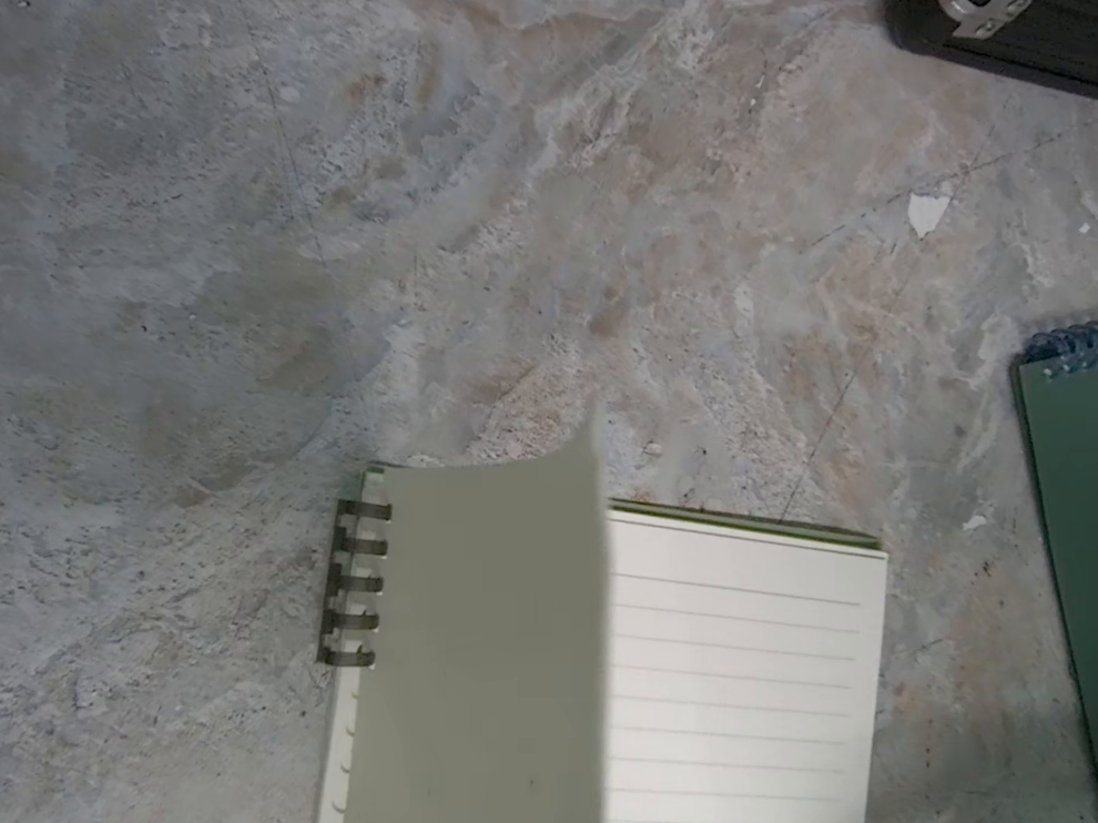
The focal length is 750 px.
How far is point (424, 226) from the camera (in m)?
0.233
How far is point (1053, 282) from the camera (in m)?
0.303
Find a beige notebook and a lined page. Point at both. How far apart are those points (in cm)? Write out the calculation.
Beige notebook: at (659, 690), depth ≈ 24.4 cm
Lined page: at (748, 617), depth ≈ 25.3 cm
Offset across the image ≈ 3.7 cm
Depth offset = 25.3 - 24.4 = 0.9 cm
Total distance = √(offset across the image² + depth offset²) = √(3.7² + 0.9²) = 3.8 cm
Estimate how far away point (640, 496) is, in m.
0.248
